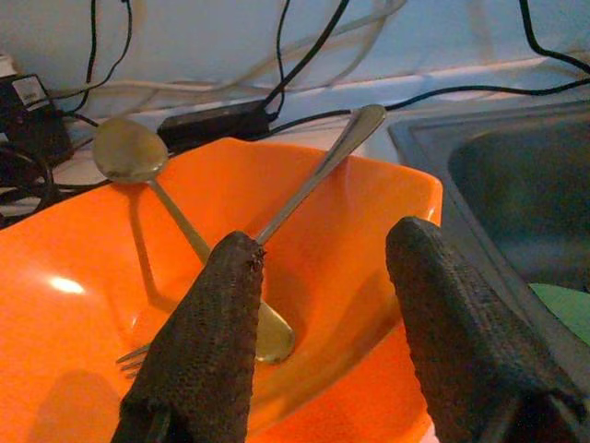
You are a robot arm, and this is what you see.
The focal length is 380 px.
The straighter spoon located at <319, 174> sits 21 centimeters from the camera.
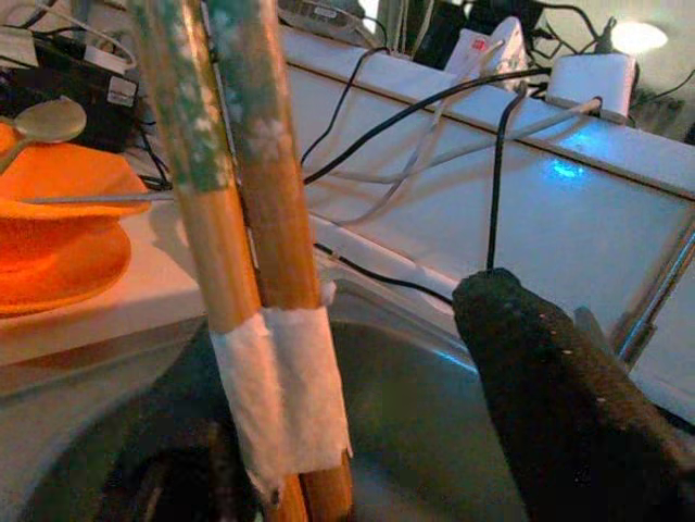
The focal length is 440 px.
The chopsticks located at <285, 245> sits 6 centimeters from the camera.
